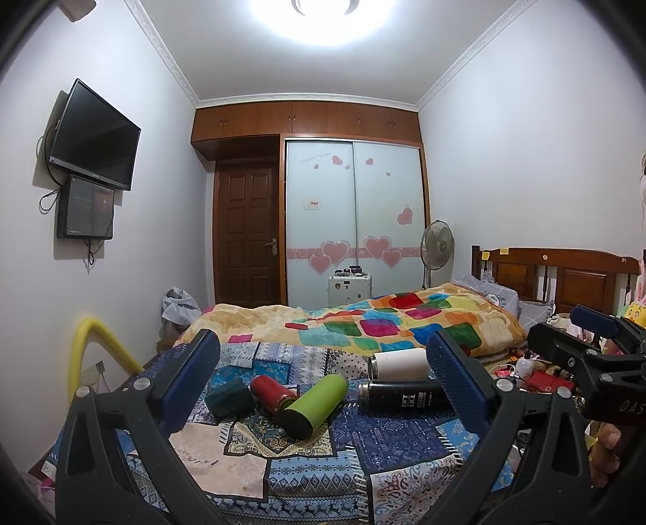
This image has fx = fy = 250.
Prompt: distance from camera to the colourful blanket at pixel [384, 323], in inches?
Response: 41.0 inches

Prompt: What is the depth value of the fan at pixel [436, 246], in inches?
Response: 76.2 inches

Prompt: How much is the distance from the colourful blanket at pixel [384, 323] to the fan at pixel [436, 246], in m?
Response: 1.191 metres

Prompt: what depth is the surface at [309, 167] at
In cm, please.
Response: 234.7 centimetres

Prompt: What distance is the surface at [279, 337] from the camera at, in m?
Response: 0.823 metres

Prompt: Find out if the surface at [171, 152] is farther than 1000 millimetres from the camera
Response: Yes

